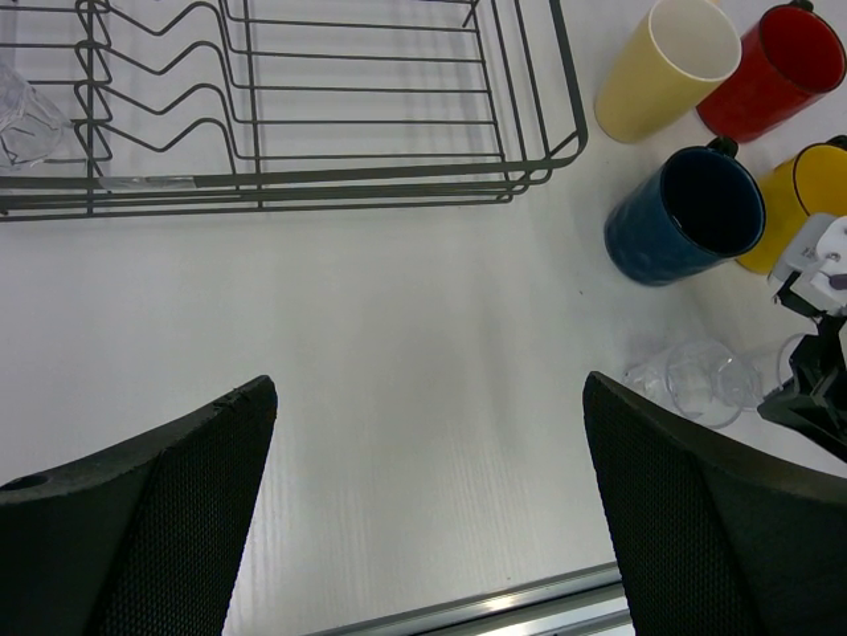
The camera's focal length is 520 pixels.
Test item: indicate whether the dark blue mug seen at (695, 215) is located left or right of the gripper.
=> right
The yellow mug seen at (680, 53) closer than 30 in to the fingertips?
=> yep
If the hand keeps moving straight where it points, how far until the fingertips are level with the dark blue mug seen at (695, 215), in inches? Digits only.
=> 10.4
